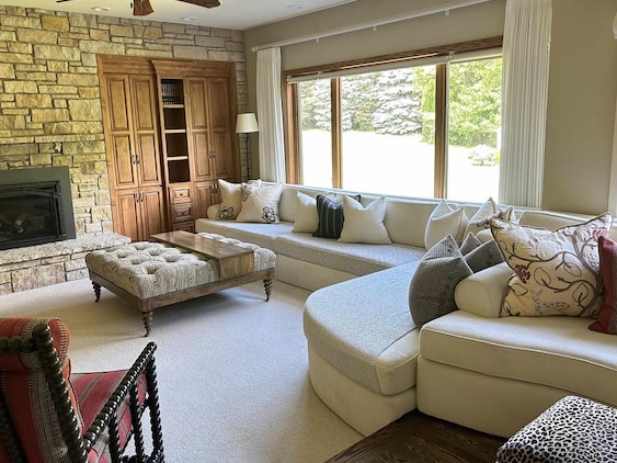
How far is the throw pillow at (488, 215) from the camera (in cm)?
359.4
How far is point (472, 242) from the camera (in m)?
2.85
